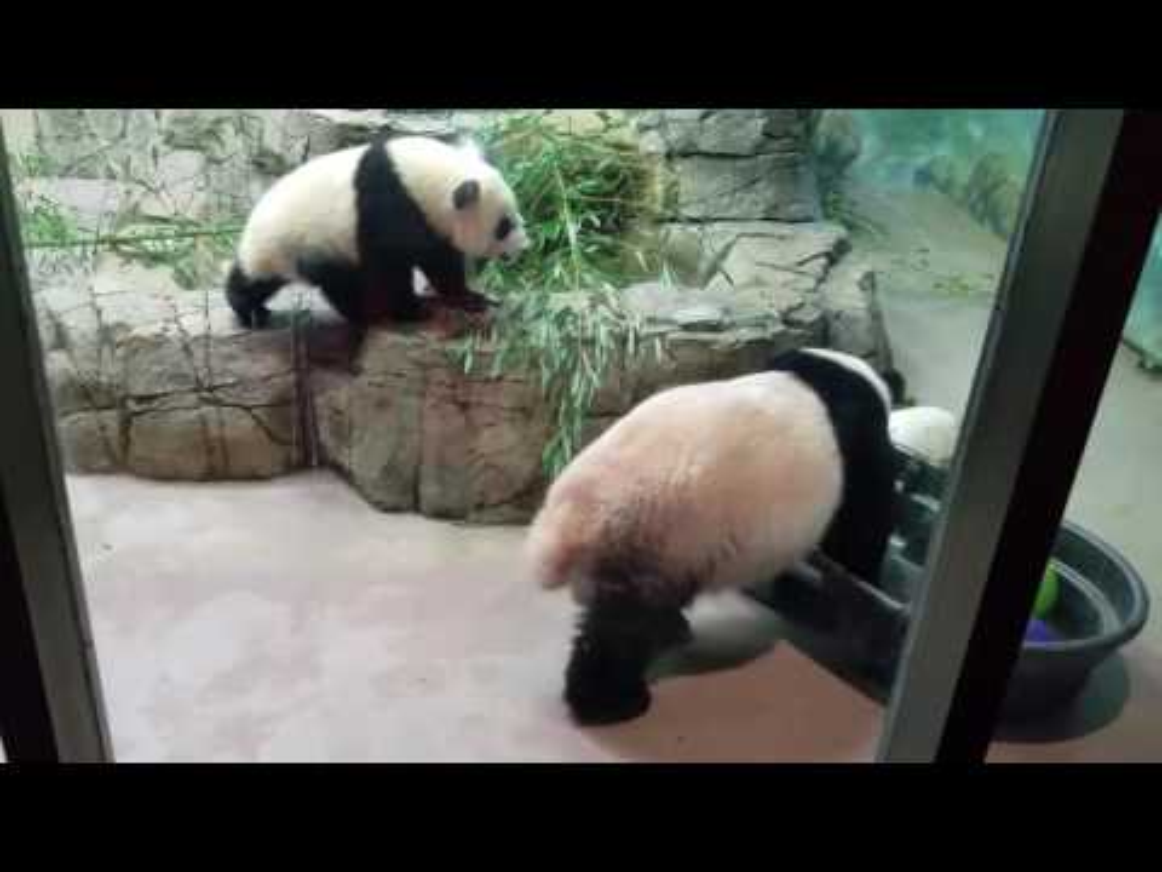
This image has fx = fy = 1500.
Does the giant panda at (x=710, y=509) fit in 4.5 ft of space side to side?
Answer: Yes.
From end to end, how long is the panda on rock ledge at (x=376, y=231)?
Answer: 3.1 ft.
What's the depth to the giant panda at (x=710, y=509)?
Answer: 15.3 ft.
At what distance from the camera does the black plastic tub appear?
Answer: 15.5 ft.
